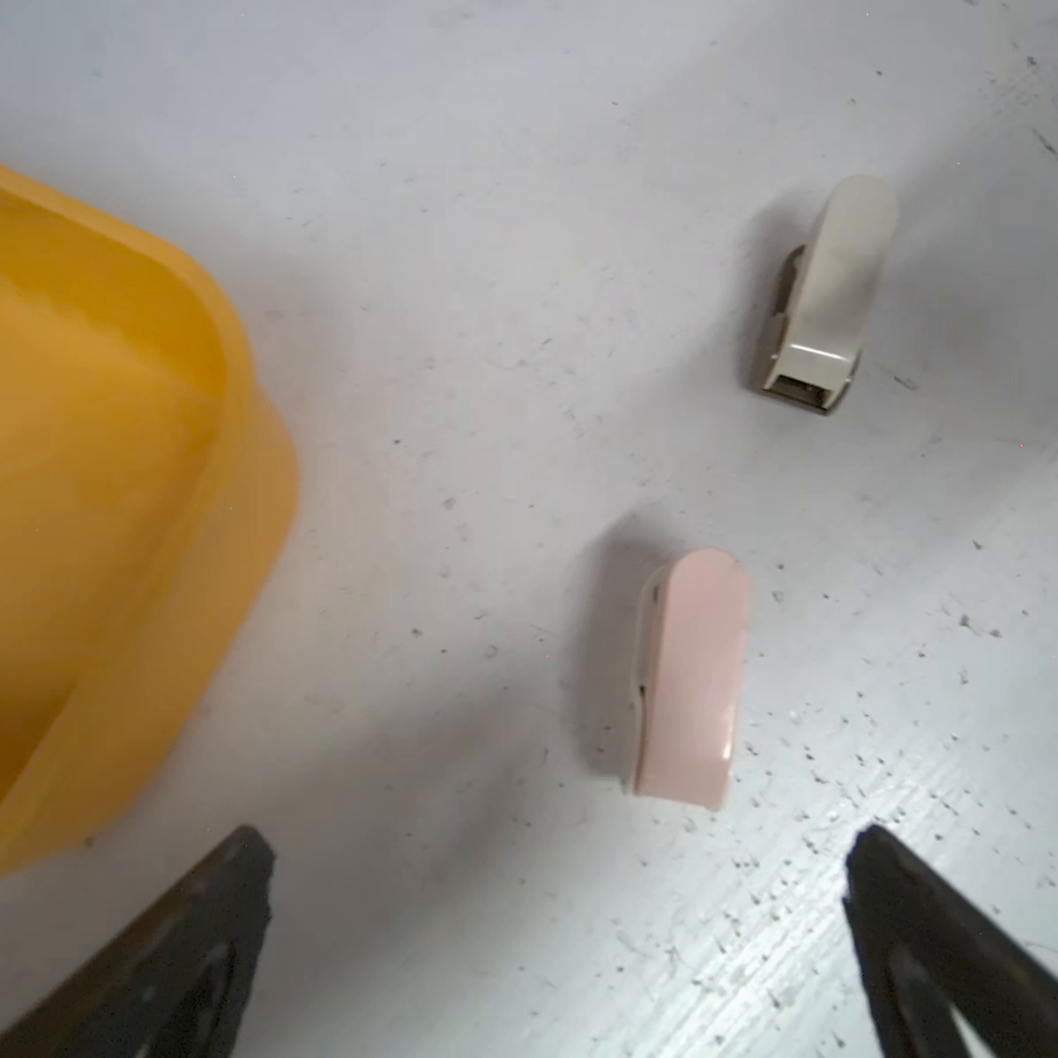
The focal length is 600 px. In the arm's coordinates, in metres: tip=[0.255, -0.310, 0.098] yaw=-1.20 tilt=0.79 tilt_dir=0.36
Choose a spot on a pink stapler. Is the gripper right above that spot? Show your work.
Pink stapler: at (687, 677)
Spot straight below the gripper: (543, 798)
Error right in the image ≈ 0.036 m
Error up in the image ≈ 0.030 m
Image right, in the arm's axes = (cos(yaw), sin(yaw)) = (cos(-1.20), sin(-1.20)) = (0.362, -0.932)
Image up, in the arm's axes = (-sin(yaw), cos(yaw)) = (0.932, 0.362)
Move = error right × image right + error up × image up = 0.036 × (0.362, -0.932) + 0.030 × (0.932, 0.362) = (0.041, -0.023) m
Target = tip + move = (0.255, -0.310) + (0.041, -0.023) = (0.296, -0.333) m
Distance to move = √(0.041² + (-0.023)²) = 0.047 m
Lined up (within 0.02 m)? 0.047 ≥ 0.02, so no
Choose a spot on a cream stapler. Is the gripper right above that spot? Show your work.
Cream stapler: at (825, 294)
Spot straight below the gripper: (543, 798)
Error right in the image ≈ 0.087 m
Error up in the image ≈ 0.138 m
Image right, in the arm's axes = (cos(yaw), sin(yaw)) = (cos(-1.20), sin(-1.20)) = (0.362, -0.932)
Image up, in the arm's axes = (-sin(yaw), cos(yaw)) = (0.932, 0.362)
Move = error right × image right + error up × image up = 0.087 × (0.362, -0.932) + 0.138 × (0.932, 0.362) = (0.160, -0.031) m
Target = tip + move = (0.255, -0.310) + (0.160, -0.031) = (0.415, -0.341) m
Distance to move = √(0.160² + (-0.031)²) = 0.163 m
Lined up (within 0.02 m)? 0.163 ≥ 0.02, so no
